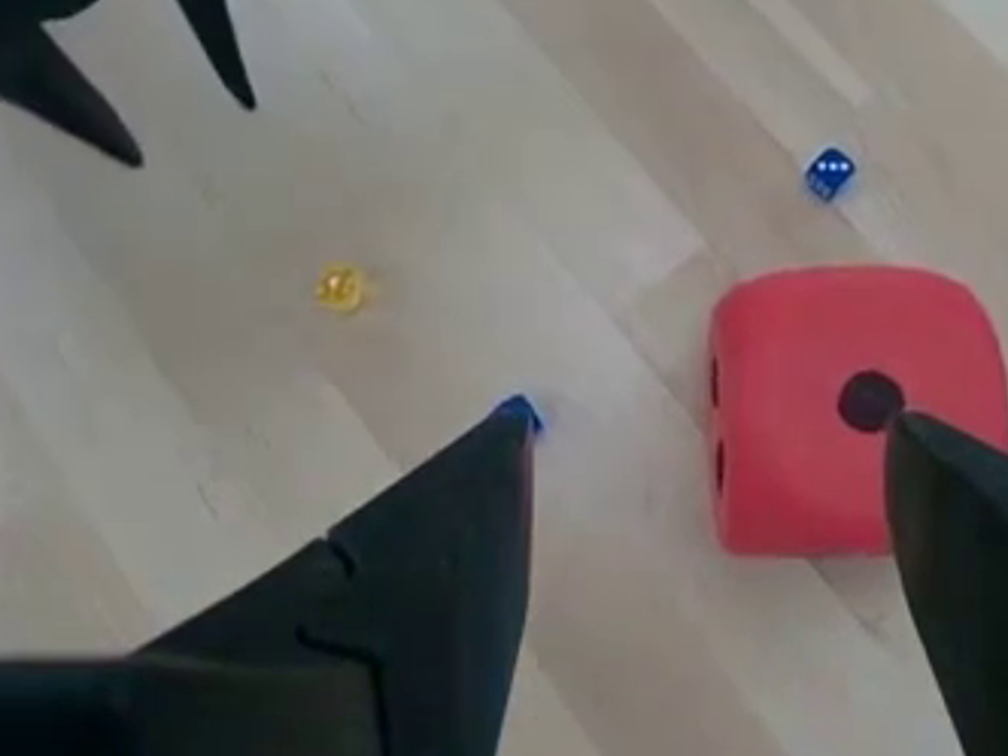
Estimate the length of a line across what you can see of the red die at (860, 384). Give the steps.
Actual size ≈ 7.9 cm
Opposite edges: (860, 268), (860, 551)
Size in the image = 551 − 268 = 283 px
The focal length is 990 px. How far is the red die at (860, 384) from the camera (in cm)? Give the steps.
Depth = focal length × actual size / size in the image = 990 × 7.9 / 283 = 27.6 cm
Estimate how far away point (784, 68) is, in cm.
39.4
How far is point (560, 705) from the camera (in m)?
0.325
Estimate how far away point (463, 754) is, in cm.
7.7
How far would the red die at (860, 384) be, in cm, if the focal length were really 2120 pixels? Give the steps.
Depth = focal length × actual size / size in the image = 2120 × 7.9 / 283 = 59.2 cm
